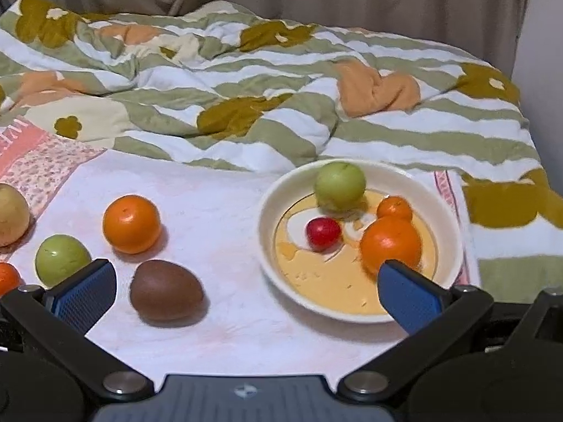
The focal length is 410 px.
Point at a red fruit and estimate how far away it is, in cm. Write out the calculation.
Position in the image: (322, 231)
Edges: (308, 240), (339, 224)
Size in the image = √((339 − 308)² + (240 − 224)²) = 35 px
Real size ≈ 3.3 cm
Distance = focal length × real size ÷ size in the image = 410 × 3.3 ÷ 35 = 38.7 cm
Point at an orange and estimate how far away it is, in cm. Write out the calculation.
Position in the image: (132, 223)
Edges: (125, 195), (137, 253)
Size in the image = √((137 − 125)² + (253 − 195)²) = 59 px
Real size ≈ 5.8 cm
Distance = focal length × real size ÷ size in the image = 410 × 5.8 ÷ 59 = 40.3 cm
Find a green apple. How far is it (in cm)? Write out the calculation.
Position in the image: (341, 183)
Edges: (314, 186), (365, 186)
Size in the image = 365 − 314 = 51 px
Real size ≈ 5.1 cm
Distance = focal length × real size ÷ size in the image = 410 × 5.1 ÷ 51 = 41.0 cm
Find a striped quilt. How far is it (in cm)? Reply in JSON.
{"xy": [221, 86], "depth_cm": 102.5}
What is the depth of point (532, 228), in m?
0.485
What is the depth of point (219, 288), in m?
0.362
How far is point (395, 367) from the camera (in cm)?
6.1
